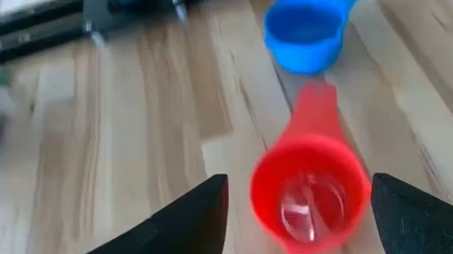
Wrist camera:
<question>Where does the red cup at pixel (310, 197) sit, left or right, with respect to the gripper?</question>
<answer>right</answer>
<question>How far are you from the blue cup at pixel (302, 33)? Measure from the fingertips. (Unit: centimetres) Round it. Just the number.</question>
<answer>27</answer>
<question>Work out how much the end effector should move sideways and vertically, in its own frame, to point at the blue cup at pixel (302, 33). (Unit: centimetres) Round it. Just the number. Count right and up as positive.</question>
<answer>(2, 3)</answer>
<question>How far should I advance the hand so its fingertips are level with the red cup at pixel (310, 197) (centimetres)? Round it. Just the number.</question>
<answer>14</answer>
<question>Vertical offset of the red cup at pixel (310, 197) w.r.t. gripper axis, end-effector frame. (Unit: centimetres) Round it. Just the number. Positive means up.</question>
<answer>-9</answer>
